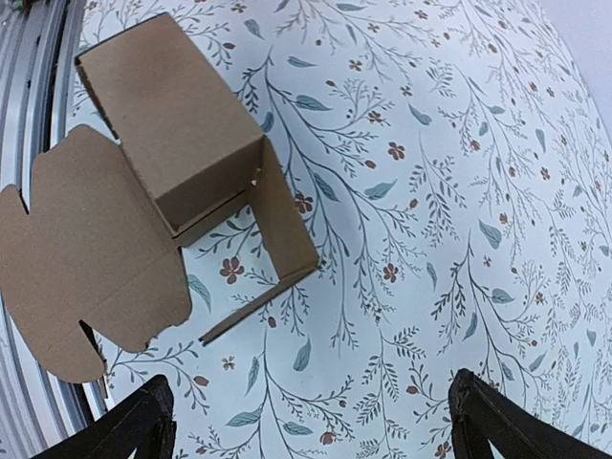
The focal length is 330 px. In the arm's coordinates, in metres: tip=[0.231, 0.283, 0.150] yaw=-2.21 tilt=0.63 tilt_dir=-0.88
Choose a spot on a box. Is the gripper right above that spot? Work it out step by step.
Box: pixel (92, 260)
Where the gripper would land: (277, 334)
Offset right in the image ≈ -0.143 m
Offset up in the image ≈ 0.052 m
Image right, in the arm's axes = (cos(yaw), sin(yaw)) = (cos(-2.21), sin(-2.21)) = (-0.597, -0.803)
Image up, in the arm's axes = (-sin(yaw), cos(yaw)) = (0.803, -0.597)
Move = offset right * image right + offset up * image up = -0.143 * (-0.597, -0.803) + 0.052 * (0.803, -0.597) = (0.127, 0.084) m
New position = tip + move = (0.231, 0.283) + (0.127, 0.084) = (0.358, 0.367) m
Distance to move = sqrt(0.127^2 + 0.084^2) = 0.152 m
Lined up (within 0.02 m)? 0.152 >= 0.02, so no
